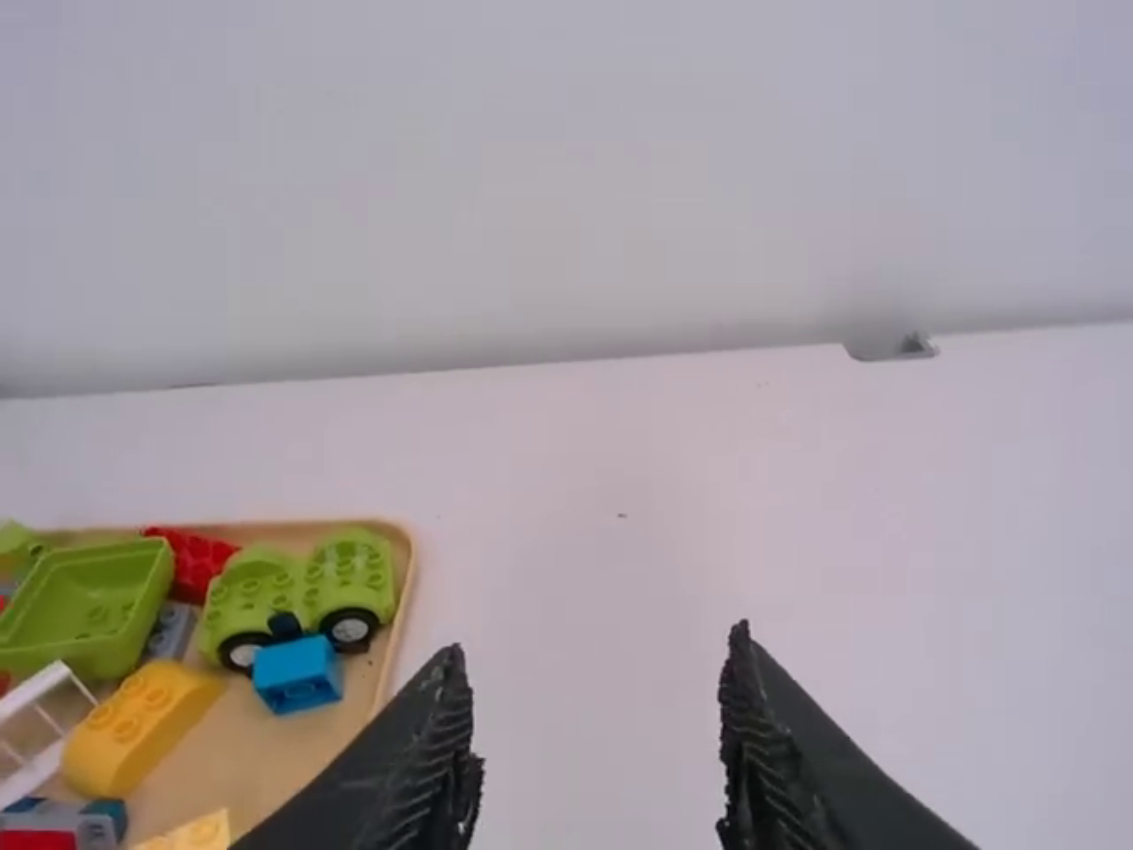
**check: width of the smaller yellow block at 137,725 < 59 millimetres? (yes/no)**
Yes

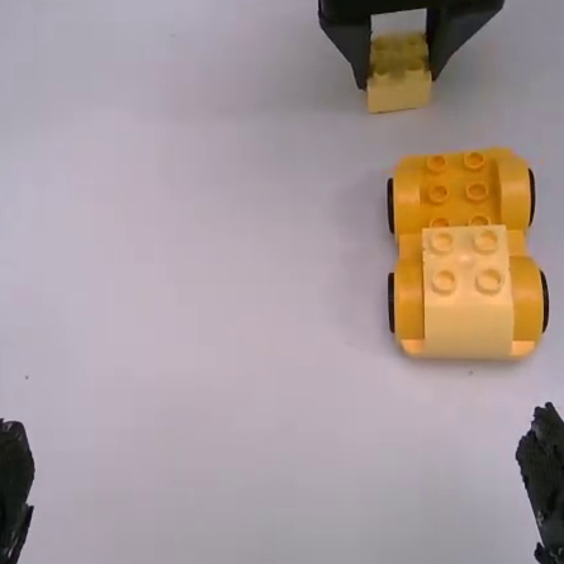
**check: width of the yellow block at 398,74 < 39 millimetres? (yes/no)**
Yes

